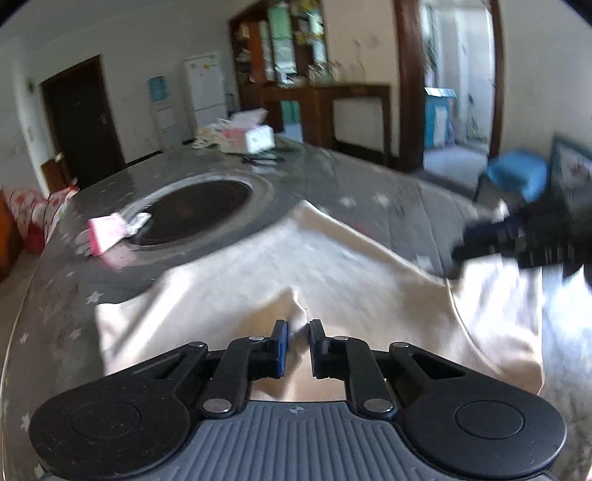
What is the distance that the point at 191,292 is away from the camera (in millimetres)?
251

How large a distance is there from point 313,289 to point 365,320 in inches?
2.23

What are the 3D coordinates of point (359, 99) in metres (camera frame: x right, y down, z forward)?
(0.557, -1.449, 2.148)

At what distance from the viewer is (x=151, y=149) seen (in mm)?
3594

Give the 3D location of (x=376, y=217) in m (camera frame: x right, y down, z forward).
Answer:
(0.101, -0.055, 0.340)

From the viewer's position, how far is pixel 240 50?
3.342m

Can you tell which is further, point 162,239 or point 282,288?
point 162,239

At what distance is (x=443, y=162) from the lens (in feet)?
7.860

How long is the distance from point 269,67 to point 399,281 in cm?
431.8

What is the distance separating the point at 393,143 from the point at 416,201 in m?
2.060

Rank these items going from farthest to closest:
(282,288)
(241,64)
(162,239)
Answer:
(241,64) → (162,239) → (282,288)

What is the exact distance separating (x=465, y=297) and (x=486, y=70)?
166.19 inches

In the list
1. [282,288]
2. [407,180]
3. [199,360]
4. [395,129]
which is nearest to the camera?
[199,360]

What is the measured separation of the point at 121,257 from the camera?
13.16 inches

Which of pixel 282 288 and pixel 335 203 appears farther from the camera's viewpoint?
pixel 335 203

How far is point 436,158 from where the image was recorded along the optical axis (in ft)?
8.154

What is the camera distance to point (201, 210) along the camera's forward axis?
42.4 centimetres

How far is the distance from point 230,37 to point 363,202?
4675mm

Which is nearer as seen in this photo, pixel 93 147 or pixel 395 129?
pixel 395 129

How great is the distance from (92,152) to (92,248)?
4254mm

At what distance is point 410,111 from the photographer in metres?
1.854

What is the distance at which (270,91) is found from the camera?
1.885 metres

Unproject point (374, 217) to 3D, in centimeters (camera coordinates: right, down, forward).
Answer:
(9.7, -5.3, 33.8)
